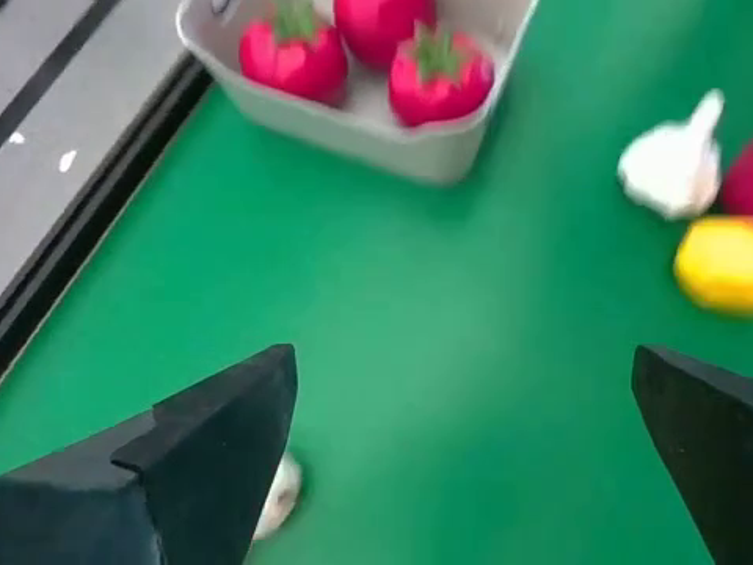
Say how far the tool tip is from the red tomato at column 372, row 33.
28.5 centimeters
hmm, the garlic bulb at column 669, row 165... left of my hand or right?
right
Are my finger tips less than 33 centimeters off from the grey-white bin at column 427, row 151? Reply YES or NO.
YES
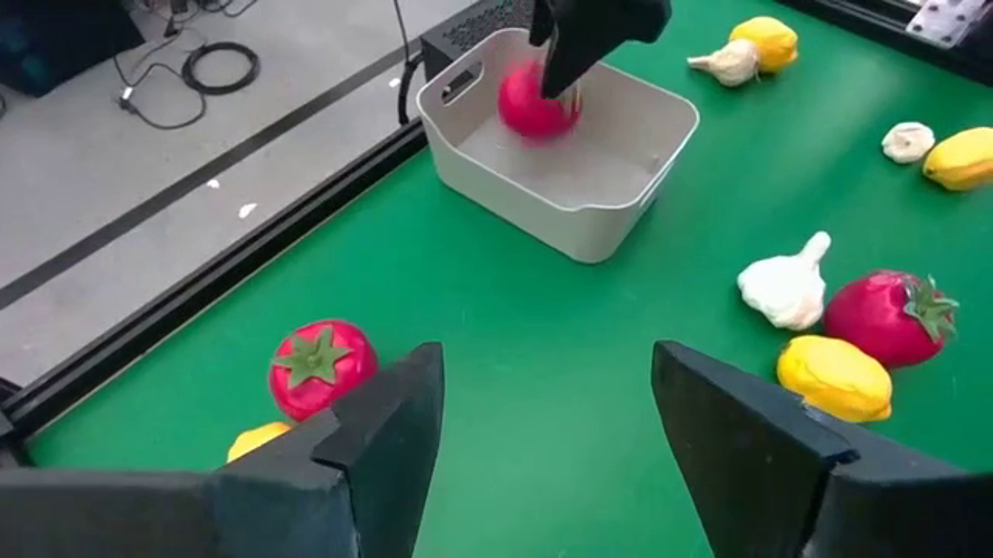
Say how far the tool tip is from the red tomato at column 326, row 355.
22.2 centimeters
hmm, the garlic bulb at column 781, row 284... left of my hand or right?
right
Are my finger tips less than 18 centimeters off from the grey-white bin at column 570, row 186? Reply YES or NO.
NO
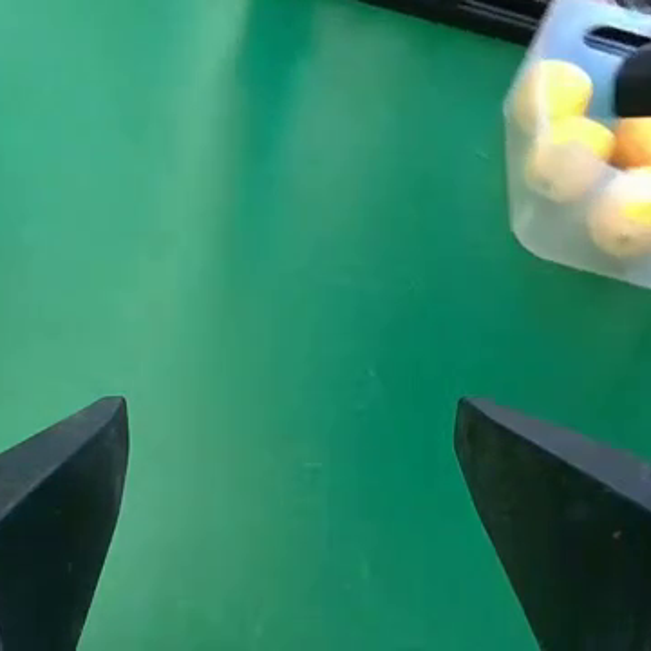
Say how far the tool tip is from the yellow lemon at column 639, row 208.
32.7 centimeters
